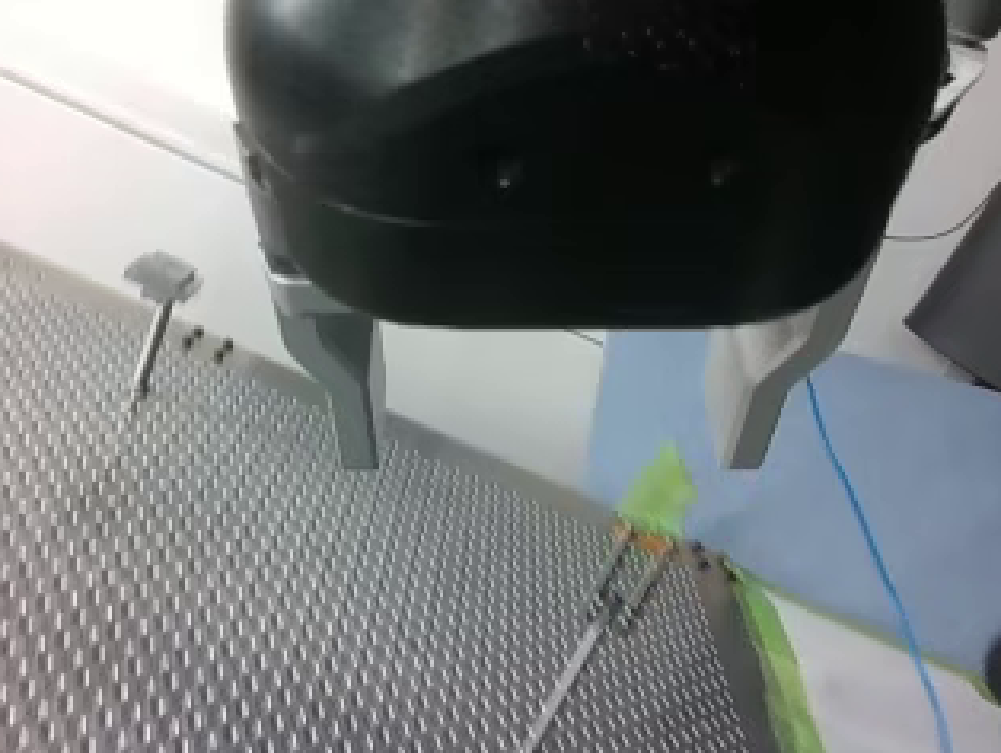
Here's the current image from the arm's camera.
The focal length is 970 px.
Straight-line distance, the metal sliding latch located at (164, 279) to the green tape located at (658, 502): 54.1 cm.
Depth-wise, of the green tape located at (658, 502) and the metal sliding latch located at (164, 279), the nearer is the metal sliding latch.
